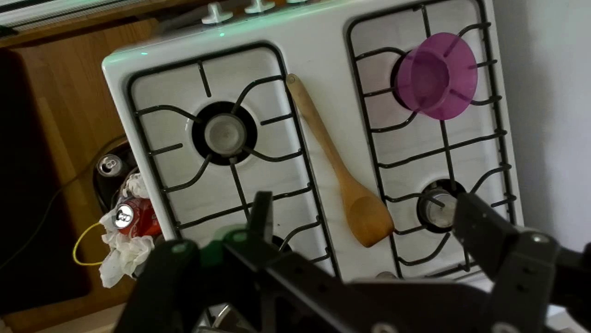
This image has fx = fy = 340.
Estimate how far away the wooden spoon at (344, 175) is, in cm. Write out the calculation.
Real size ≈ 30.5 cm
Edge pixels: (289, 74), (380, 240)
Apparent size = sqrt((380 - 289)^2 + (240 - 74)^2) = 189 px
Depth = focal length * real size / apparent size = 340 * 30.5 / 189 = 54.9 cm
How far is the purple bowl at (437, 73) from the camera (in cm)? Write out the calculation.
Real size ≈ 12.1 cm
Edge pixels: (401, 62), (476, 87)
Apparent size = sqrt((476 - 401)^2 + (87 - 62)^2) = 79 px
Depth = focal length * real size / apparent size = 340 * 12.1 / 79 = 52.1 cm
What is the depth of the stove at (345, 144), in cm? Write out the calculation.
Real size ≈ 59.9 cm
Edge pixels: (142, 172), (508, 123)
Apparent size = sqrt((508 - 142)^2 + (172 - 123)^2) = 369 px
Depth = focal length * real size / apparent size = 340 * 59.9 / 369 = 55.2 cm
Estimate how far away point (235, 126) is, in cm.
52.2
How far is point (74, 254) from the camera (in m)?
1.369
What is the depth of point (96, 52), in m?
1.282
